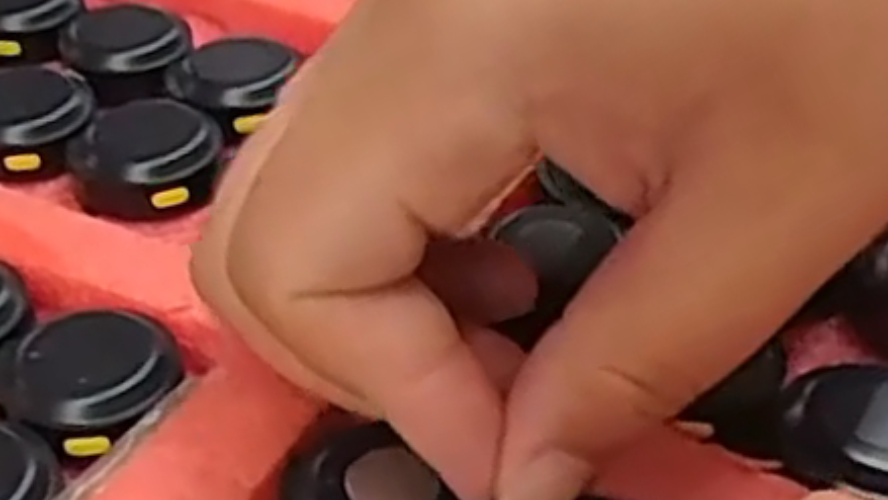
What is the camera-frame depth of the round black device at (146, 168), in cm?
26.2
